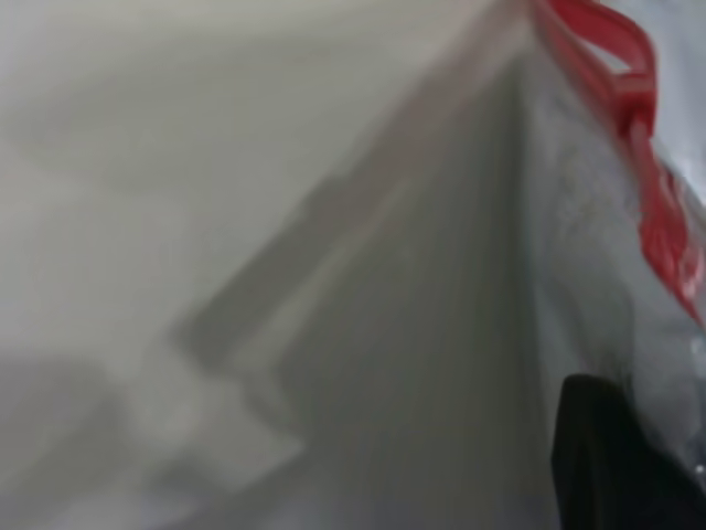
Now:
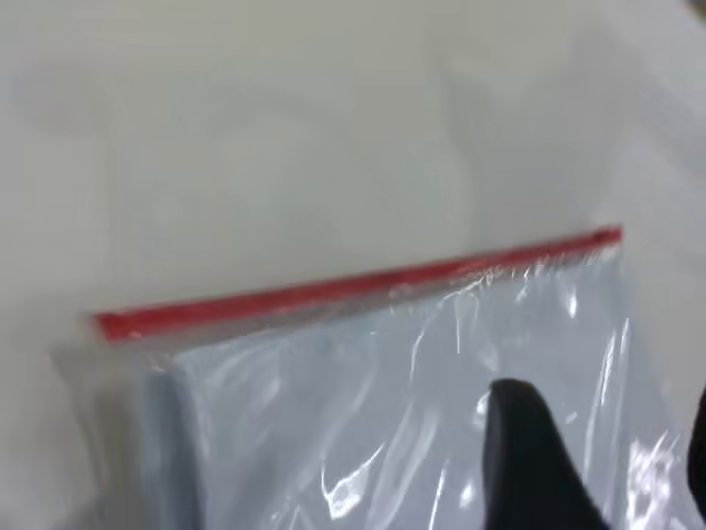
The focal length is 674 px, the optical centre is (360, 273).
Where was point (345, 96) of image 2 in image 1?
out of view
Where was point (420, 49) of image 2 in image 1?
out of view
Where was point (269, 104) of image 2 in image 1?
out of view
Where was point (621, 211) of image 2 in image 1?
out of view
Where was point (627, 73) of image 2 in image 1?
out of view
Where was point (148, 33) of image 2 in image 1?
out of view
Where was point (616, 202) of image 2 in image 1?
out of view
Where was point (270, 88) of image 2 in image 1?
out of view
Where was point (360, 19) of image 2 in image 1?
out of view
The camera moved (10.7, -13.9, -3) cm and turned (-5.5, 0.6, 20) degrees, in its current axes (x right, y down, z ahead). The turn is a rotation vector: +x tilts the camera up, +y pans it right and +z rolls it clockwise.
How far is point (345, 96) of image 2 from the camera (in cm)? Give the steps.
Same point in image 1: out of view, so can't triangulate
Depth by eye ≈ 35.7 cm
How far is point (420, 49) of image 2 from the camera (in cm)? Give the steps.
Same point in image 1: out of view, so can't triangulate
Depth by eye ≈ 40.5 cm
